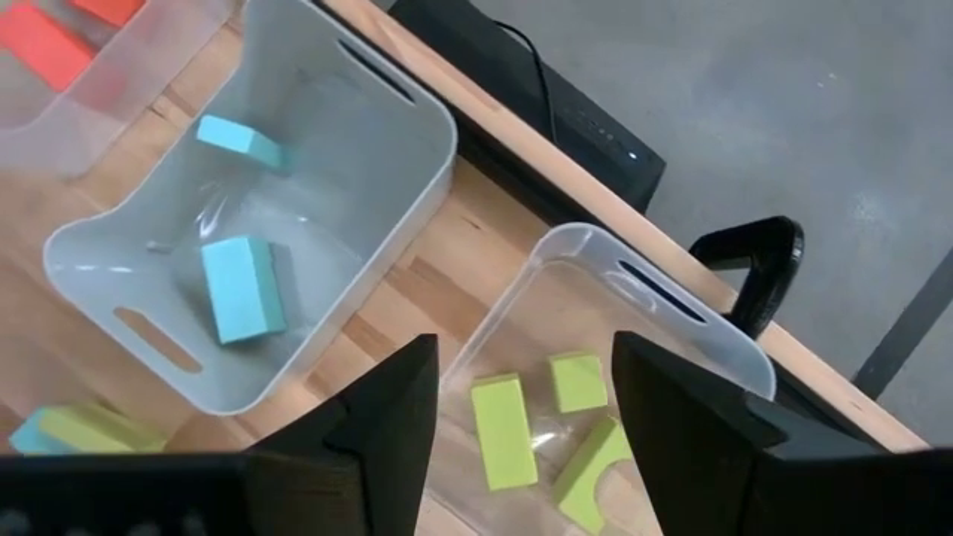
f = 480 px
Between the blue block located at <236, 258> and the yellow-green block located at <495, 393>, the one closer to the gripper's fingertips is the yellow-green block.
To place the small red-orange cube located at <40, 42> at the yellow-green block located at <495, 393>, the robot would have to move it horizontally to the right in the image.
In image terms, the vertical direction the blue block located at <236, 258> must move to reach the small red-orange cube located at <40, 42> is up.
